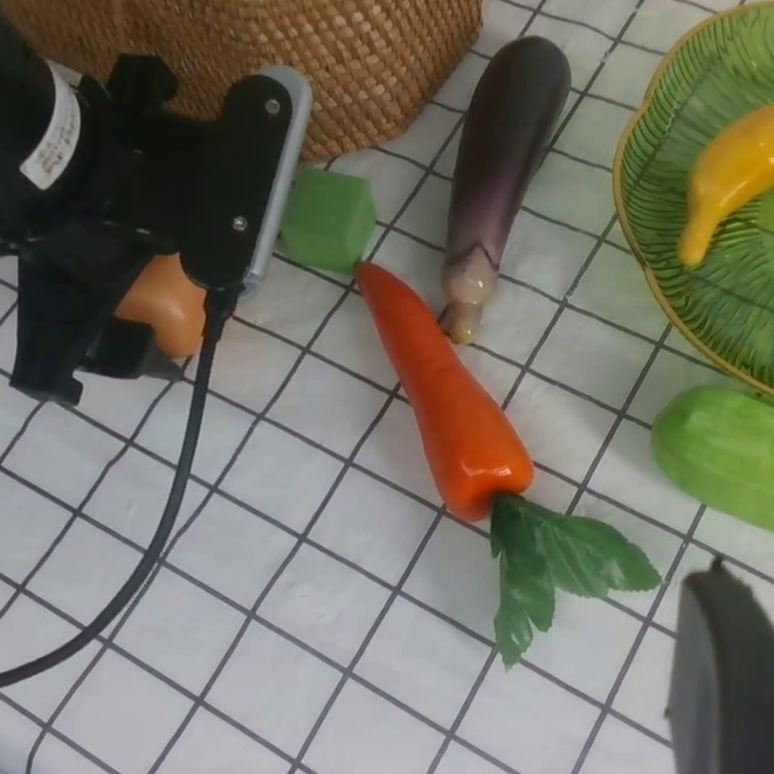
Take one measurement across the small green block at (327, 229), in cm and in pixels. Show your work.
Physical size ≈ 4.6 cm
Opposite edges: (317, 268), (342, 174)
Size in pixels = sqrt((342 - 317)^2 + (268 - 174)^2) = 97 px
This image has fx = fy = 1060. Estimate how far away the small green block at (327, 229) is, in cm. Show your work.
Distance = focal length * physical size / size in pixels = 1060 * 4.6 / 97 = 50.3 cm
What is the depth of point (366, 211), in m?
0.509
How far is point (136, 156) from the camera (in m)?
0.371
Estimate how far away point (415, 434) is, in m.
0.479
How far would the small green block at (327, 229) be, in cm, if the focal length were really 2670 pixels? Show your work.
Distance = focal length * physical size / size in pixels = 2670 * 4.6 / 97 = 126.6 cm
